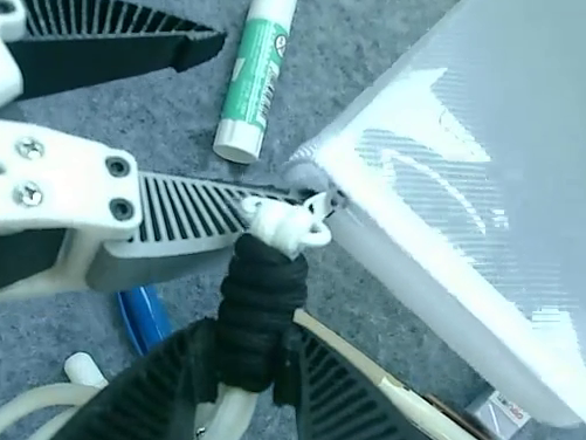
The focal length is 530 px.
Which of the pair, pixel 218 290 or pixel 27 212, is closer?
pixel 27 212

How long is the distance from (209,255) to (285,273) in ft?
0.07

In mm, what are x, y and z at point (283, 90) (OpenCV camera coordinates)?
(-4, -59, 244)

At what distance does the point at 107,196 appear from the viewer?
4.30 inches

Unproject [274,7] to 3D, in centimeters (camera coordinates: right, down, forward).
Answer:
(-0.8, -9.2, 23.3)

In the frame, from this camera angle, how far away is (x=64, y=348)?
0.704 feet

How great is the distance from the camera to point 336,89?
0.24m

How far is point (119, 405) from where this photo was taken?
0.09 m

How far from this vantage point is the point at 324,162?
0.14 meters

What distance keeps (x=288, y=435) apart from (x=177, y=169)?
0.12 m

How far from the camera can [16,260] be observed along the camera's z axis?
0.344ft

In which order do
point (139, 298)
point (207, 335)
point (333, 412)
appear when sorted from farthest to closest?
1. point (139, 298)
2. point (207, 335)
3. point (333, 412)

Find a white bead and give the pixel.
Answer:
[290,222]

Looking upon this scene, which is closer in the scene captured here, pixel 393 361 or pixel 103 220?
pixel 103 220

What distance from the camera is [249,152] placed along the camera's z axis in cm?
22.1

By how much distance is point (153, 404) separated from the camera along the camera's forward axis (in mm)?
97

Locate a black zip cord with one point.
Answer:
(259, 289)

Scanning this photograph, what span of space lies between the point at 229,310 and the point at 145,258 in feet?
0.08
